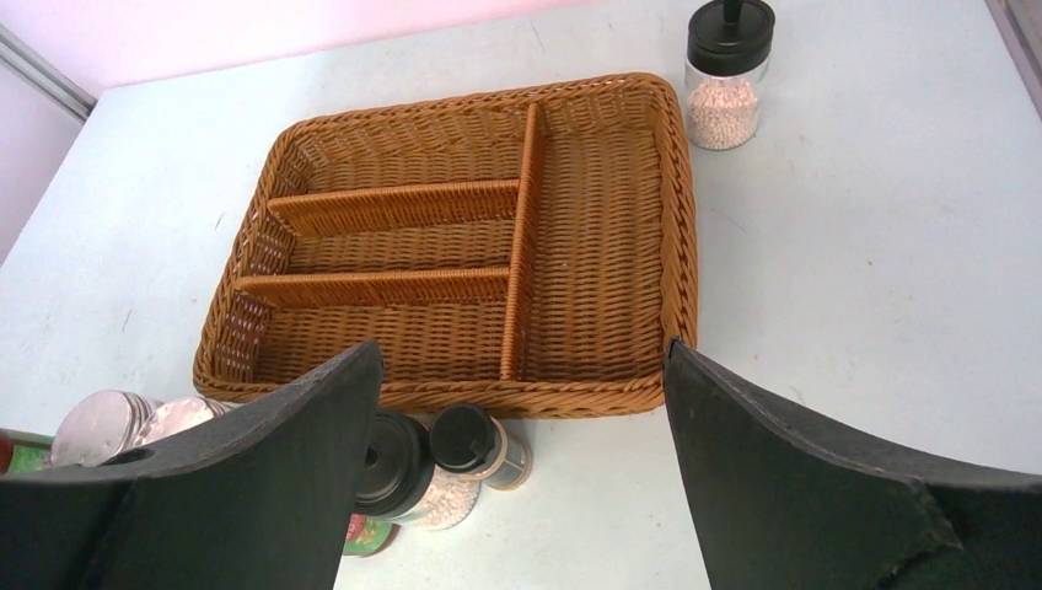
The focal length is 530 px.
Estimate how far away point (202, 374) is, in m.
0.423
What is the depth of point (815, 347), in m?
0.381
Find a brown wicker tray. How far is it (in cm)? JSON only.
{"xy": [468, 230], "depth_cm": 49.5}
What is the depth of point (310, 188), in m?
0.568
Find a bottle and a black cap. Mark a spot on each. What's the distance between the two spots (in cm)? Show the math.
Bottle: at (479, 454), depth ≈ 30.1 cm
Black cap: at (732, 23), depth ≈ 39.1 cm
Offset in the image plane ≈ 34.3 cm
Depth offset = 39.1 - 30.1 = 9.0 cm
Total distance = √(offset in the image plane² + depth offset²) = √(34.3² + 9.0²) = 35.5 cm
